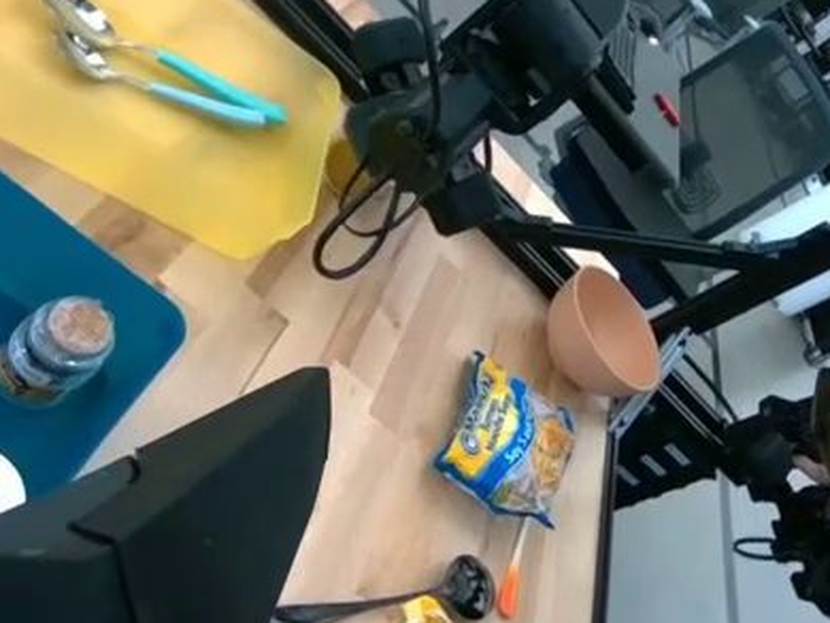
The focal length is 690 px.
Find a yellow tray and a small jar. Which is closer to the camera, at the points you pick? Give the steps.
Yellow tray: at (218, 179), depth ≈ 51.9 cm
Small jar: at (52, 356), depth ≈ 32.3 cm
Comparison: 32.3 < 51.9
Closer: small jar
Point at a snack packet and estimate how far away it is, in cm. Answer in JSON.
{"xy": [505, 451], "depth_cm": 55.9}
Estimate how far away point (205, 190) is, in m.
0.506
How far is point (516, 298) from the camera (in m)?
0.757
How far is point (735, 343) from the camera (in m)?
3.616
